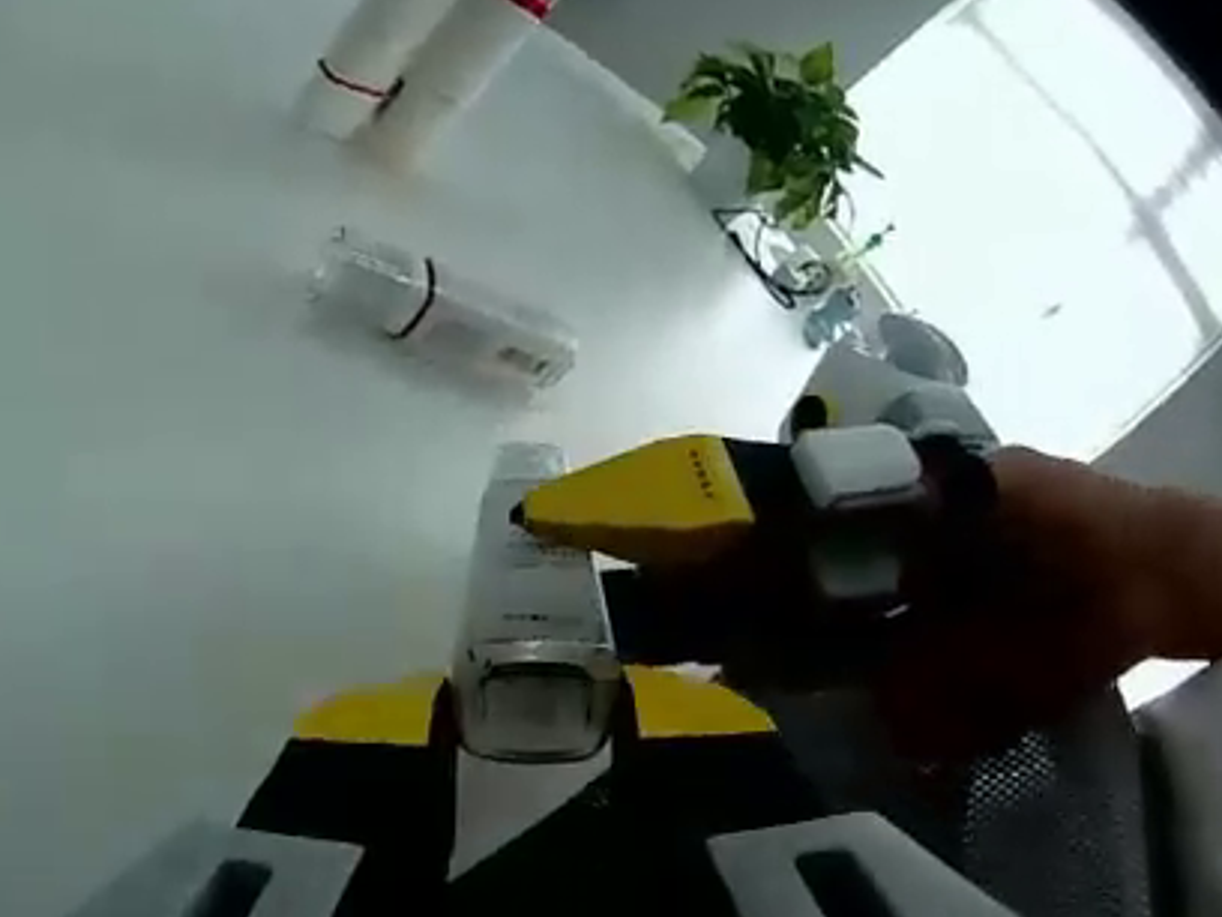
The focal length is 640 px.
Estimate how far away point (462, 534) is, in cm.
21.3
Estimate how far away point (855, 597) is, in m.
0.124
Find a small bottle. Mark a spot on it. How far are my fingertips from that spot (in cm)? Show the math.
Where the fingertips would meet: pixel (509, 628), depth ≈ 12.4 cm
Small bottle: pixel (387, 289), depth ≈ 23.7 cm
Forward = object depth - fingertip depth = 23.7 - 12.4 = 11.3 cm
Right of the fingertips ≈ -4.8 cm
Down from the fingertips ≈ -8.7 cm
Distance = √(forward² + right² + down²) = √(11.3² + (-4.8)² + (-8.7)²) = 15.0 cm
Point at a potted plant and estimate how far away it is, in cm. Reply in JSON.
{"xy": [780, 106], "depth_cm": 95.1}
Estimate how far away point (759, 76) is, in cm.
97.3
